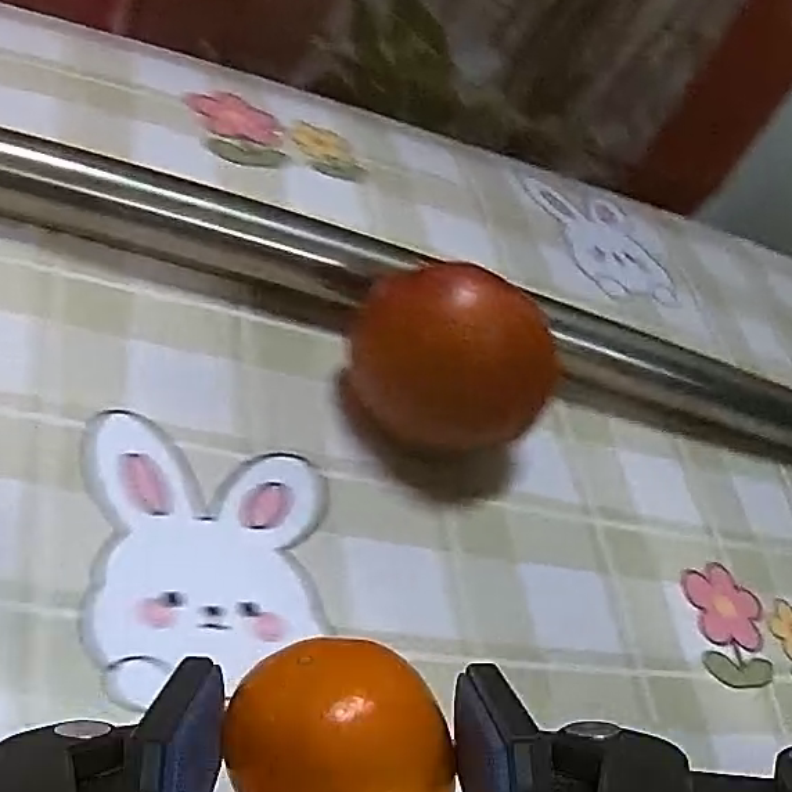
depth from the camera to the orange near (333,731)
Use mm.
Close to 133 mm.

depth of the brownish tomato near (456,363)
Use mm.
Close to 299 mm.

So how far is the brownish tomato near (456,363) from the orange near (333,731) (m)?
Just about 0.180 m.

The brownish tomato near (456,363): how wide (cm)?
It's about 6.4 cm across.

